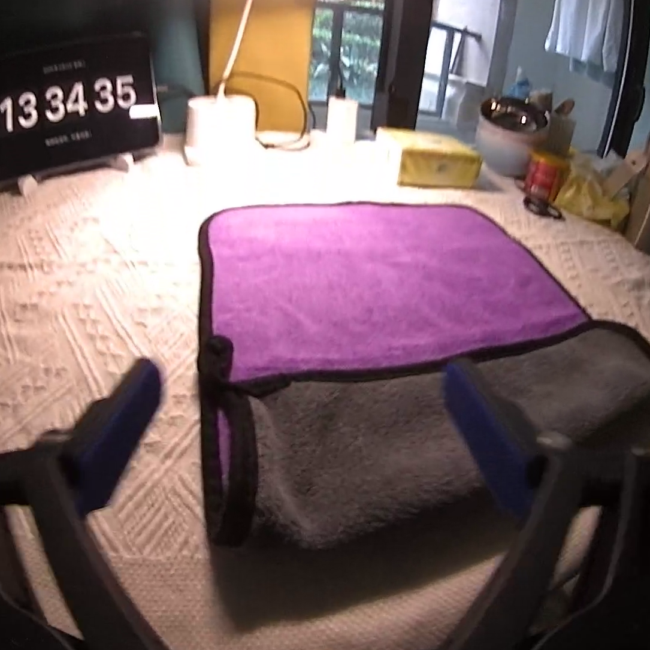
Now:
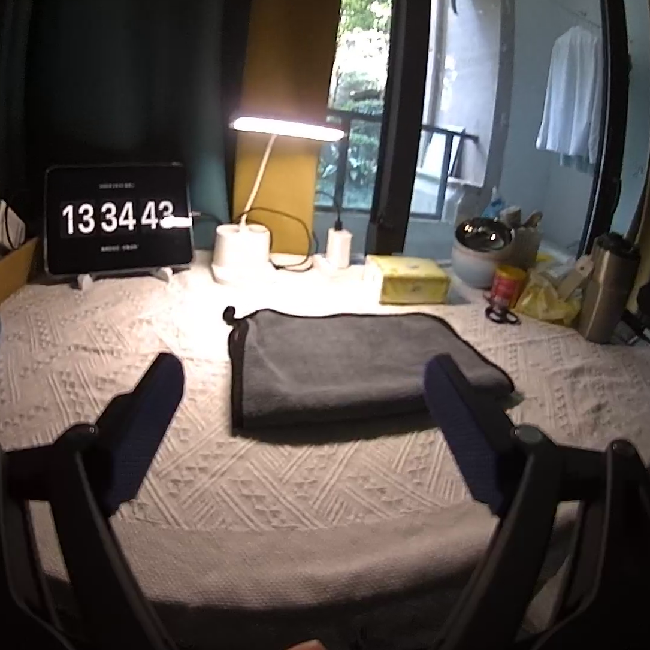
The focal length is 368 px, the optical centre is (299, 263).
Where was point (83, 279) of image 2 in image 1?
[24, 182]
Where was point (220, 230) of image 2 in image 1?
[192, 104]
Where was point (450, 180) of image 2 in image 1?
[451, 78]
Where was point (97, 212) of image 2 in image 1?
[40, 101]
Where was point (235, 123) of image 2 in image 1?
out of view
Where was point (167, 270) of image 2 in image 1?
[127, 158]
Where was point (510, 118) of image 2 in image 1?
[515, 19]
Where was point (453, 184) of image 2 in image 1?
[454, 82]
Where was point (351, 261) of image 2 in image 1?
[358, 136]
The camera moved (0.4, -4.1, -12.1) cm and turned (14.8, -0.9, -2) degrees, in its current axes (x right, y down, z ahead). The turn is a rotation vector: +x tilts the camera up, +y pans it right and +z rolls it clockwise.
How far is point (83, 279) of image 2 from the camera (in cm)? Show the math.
Match in image 1: (24, 182)
Lens distortion: too large to triangulate
Depth by eye ≈ 47.9 cm
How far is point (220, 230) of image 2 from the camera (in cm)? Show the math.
Match in image 1: (192, 104)
Lens distortion: too large to triangulate
Depth by eye ≈ 60.1 cm
